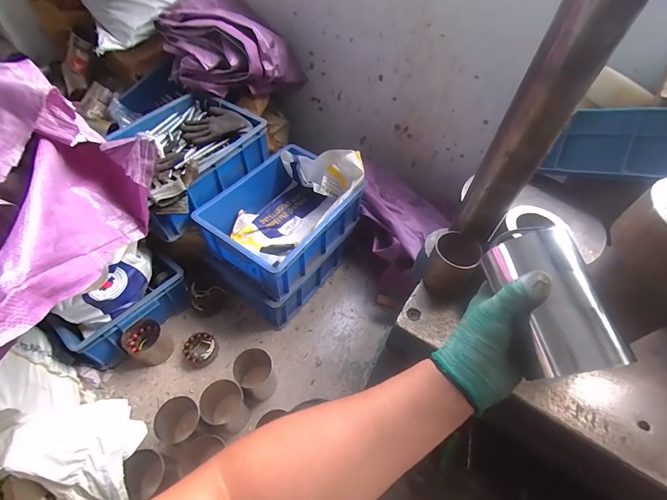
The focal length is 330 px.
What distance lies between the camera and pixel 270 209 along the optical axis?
1020 mm

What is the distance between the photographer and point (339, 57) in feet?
3.653

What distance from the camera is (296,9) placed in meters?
1.080

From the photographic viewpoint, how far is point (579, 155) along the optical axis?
648 millimetres

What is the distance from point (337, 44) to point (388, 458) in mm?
1162

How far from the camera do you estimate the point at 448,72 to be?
948mm

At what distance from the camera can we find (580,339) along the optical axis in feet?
0.974

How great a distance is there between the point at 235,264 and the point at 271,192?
0.274m

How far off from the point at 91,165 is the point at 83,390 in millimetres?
584

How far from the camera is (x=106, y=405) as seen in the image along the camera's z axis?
0.705 meters

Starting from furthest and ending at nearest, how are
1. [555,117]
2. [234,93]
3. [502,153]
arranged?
1. [234,93]
2. [502,153]
3. [555,117]

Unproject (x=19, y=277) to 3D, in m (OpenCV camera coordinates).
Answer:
(-0.320, 0.028, 0.338)

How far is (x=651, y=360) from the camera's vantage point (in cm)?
50.7

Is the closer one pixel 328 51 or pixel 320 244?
pixel 320 244

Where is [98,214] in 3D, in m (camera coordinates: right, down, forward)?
(-0.385, -0.059, 0.542)

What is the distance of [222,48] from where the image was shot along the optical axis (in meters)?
0.923

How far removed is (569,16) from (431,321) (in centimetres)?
39.8

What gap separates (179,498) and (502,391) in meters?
0.306

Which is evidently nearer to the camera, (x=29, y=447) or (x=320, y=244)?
(x=29, y=447)

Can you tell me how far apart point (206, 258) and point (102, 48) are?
75.6 cm

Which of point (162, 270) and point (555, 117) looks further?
point (162, 270)

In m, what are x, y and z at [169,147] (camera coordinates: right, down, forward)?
(-0.449, -0.281, 0.907)

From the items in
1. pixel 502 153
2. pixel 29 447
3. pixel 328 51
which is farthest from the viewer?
pixel 328 51
